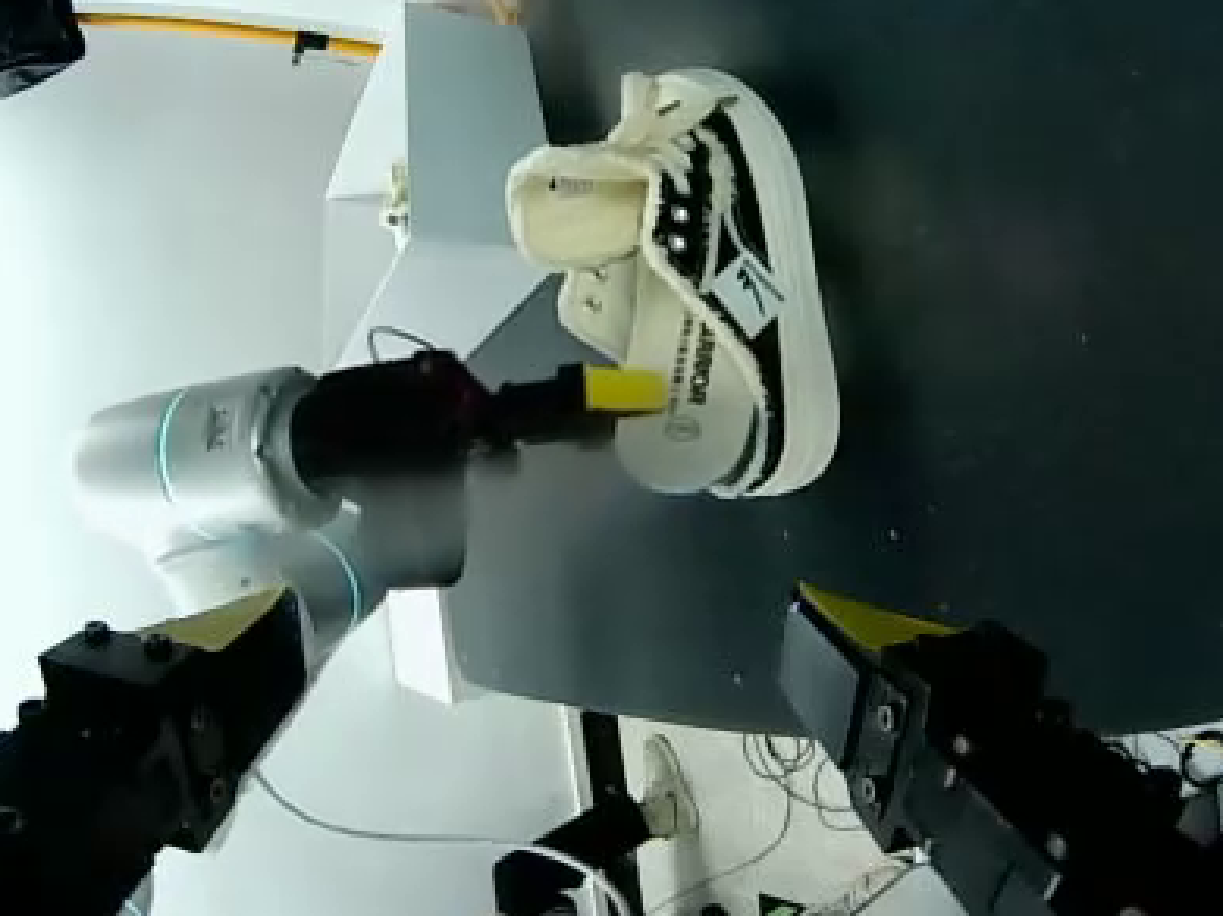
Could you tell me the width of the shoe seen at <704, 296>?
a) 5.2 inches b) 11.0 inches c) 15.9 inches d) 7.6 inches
a)

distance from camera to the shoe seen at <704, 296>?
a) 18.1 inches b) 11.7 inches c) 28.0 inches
b)

